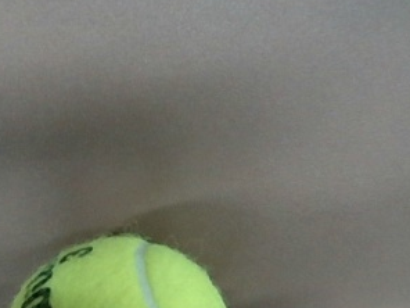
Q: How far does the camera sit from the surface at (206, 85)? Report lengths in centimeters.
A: Around 17 centimeters
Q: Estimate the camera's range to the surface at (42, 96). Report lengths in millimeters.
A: Around 162 millimeters
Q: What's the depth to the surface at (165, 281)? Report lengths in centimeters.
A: Around 14 centimeters
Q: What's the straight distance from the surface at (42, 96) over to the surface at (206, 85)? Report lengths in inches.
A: Around 2 inches
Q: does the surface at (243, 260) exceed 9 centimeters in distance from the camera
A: Yes
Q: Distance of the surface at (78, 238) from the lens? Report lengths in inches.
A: Around 7 inches
